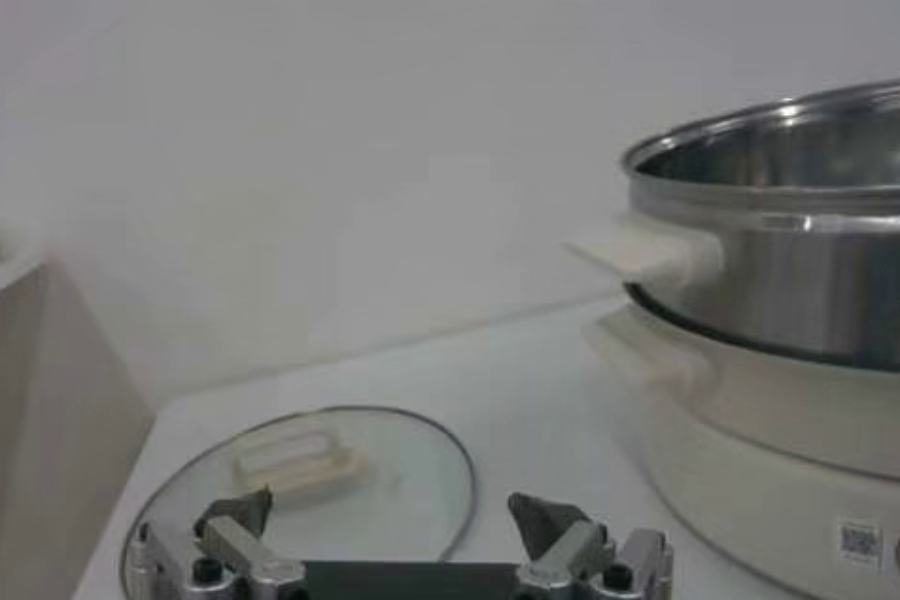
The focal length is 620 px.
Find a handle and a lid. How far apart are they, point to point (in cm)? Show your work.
Handle: pixel (657, 252), depth ≈ 28.9 cm
Lid: pixel (362, 468), depth ≈ 51.6 cm
Offset across the image ≈ 20.0 cm
Depth offset = 51.6 - 28.9 = 22.7 cm
Straight-line distance = sqrt(offset across the image^2 + depth offset^2) = sqrt(20.0^2 + 22.7^2) = 30.3 cm
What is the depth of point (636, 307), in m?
0.36
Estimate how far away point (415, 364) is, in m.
0.67
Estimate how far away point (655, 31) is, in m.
0.62
